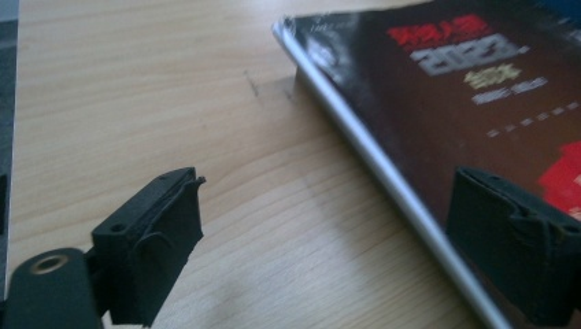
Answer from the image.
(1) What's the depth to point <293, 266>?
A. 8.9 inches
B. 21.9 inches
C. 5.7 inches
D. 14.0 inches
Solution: C
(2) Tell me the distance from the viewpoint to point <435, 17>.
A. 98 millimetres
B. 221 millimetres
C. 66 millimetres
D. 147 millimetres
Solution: B
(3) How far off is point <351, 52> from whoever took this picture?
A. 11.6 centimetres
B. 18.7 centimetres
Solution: B
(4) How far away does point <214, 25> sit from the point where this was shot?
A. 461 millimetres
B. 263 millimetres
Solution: B
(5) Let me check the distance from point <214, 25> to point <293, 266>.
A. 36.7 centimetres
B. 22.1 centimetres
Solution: B
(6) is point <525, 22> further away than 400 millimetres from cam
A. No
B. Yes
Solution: A
